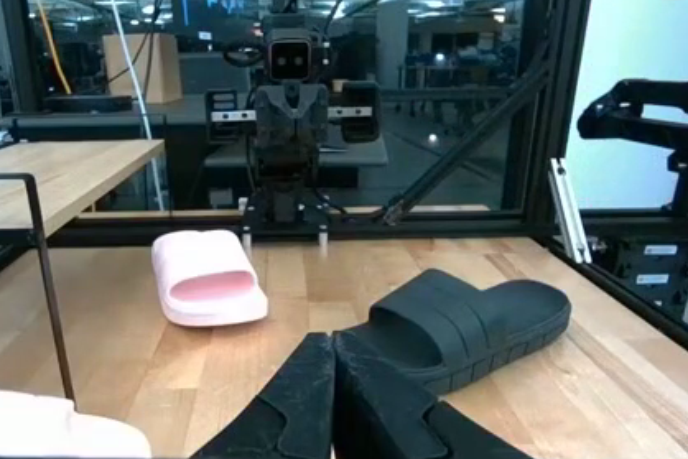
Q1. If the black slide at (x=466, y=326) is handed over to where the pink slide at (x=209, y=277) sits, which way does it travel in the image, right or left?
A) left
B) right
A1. A) left

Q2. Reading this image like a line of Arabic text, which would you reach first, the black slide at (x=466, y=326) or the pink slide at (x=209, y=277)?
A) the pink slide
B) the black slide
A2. B) the black slide

